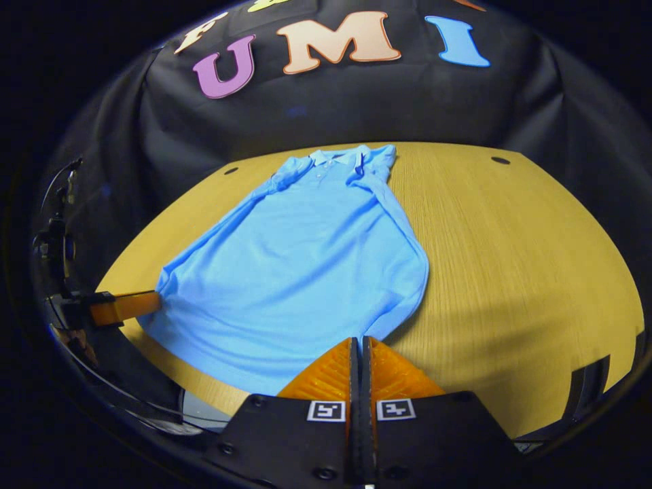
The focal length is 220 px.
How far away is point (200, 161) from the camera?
67.6cm

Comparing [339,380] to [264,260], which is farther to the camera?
[264,260]

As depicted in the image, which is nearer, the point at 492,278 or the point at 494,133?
the point at 492,278

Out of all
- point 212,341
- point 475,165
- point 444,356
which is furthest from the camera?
point 475,165

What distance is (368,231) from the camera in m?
0.281

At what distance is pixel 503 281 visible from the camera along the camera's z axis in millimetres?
173

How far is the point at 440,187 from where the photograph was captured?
33.5 cm

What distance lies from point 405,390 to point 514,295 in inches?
7.05

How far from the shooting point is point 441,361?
0.136 m

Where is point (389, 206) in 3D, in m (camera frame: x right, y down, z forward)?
(0.090, -0.064, 0.300)

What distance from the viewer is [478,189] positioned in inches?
12.20

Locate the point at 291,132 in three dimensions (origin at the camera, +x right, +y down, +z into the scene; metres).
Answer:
(-0.129, -0.421, 0.635)

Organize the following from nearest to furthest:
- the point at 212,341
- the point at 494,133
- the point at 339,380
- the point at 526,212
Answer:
the point at 339,380 → the point at 212,341 → the point at 526,212 → the point at 494,133

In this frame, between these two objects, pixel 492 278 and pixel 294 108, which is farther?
pixel 294 108

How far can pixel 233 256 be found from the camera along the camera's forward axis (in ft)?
0.986

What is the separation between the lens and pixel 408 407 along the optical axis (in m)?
0.056

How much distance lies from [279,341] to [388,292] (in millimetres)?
120

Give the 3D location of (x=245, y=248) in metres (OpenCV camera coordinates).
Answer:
(-0.120, 0.006, 0.308)

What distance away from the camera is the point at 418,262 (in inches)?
8.66

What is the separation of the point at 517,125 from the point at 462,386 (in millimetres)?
842

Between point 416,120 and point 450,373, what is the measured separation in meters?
0.691

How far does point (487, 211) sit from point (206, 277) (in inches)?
16.93

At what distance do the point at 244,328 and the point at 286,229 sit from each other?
0.174m
